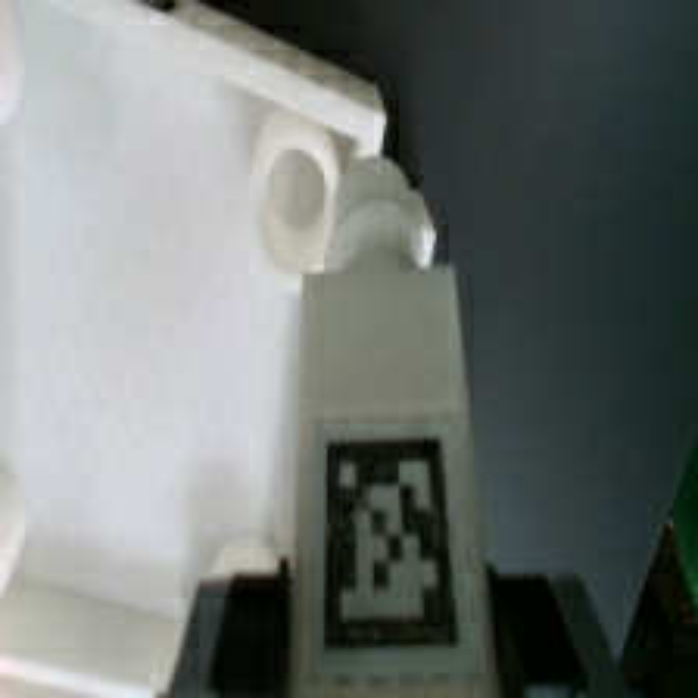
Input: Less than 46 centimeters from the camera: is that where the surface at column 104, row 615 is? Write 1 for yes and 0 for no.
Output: 1
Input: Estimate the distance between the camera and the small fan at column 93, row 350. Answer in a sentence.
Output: I can't answer that: there isn't a small fan in the photo.
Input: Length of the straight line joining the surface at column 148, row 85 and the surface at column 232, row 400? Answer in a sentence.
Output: As the crow flies, the surface at column 148, row 85 to the surface at column 232, row 400 is 7.7 centimeters.
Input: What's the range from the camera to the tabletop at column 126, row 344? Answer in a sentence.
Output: The range from the camera to the tabletop at column 126, row 344 is 20.1 centimeters.
